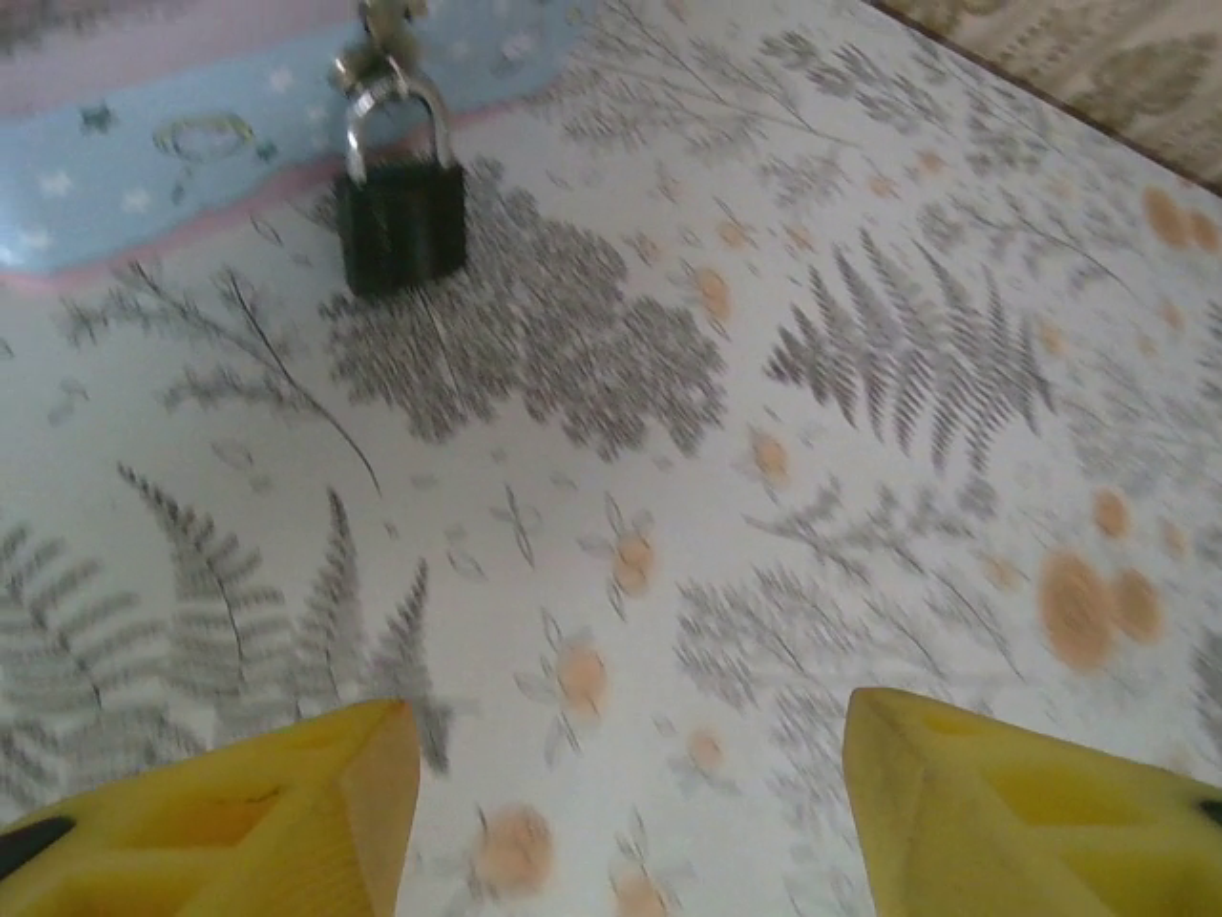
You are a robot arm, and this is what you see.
the padlock @ (401, 205) distance from lens: 18.1 centimeters
the padlock @ (401, 205) tip-to-tip length: 4.9 centimeters
the padlock @ (401, 205)_width: 3.1 centimeters
